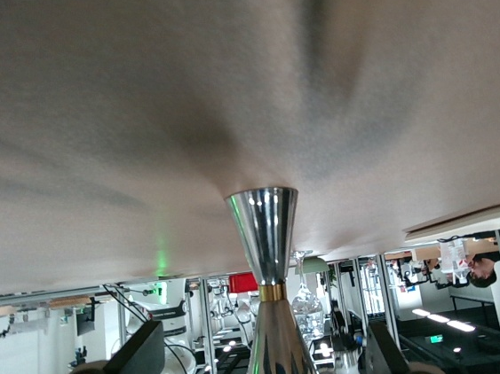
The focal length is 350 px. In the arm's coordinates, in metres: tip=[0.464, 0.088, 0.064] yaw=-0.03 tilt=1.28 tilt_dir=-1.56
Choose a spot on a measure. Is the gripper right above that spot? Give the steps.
Measure: at (264, 235)
Where the gripper would land: (265, 341)
Gap right in the picture ≈ 0.006 m
Gap up in the picture ≈ -0.003 m
Picture right, in the arm's axes = (cos(yaw), sin(yaw)) = (cos(-0.03), sin(-0.03)) = (1.000, -0.030)
Picture up, in the arm's axes = (-sin(yaw), cos(yaw)) = (0.030, 1.000)
Move = gap right × picture right + gap up × picture up = 0.006 × (1.000, -0.030) + (-0.003) × (0.030, 1.000) = (0.006, -0.003) m
New position = tip + move = (0.464, 0.088) + (0.006, -0.003) = (0.470, 0.085) m
Length of the move = √(0.006² + (-0.003)²) = 0.007 m
Lined up (within 0.02 m)? 0.007 < 0.02, so yes
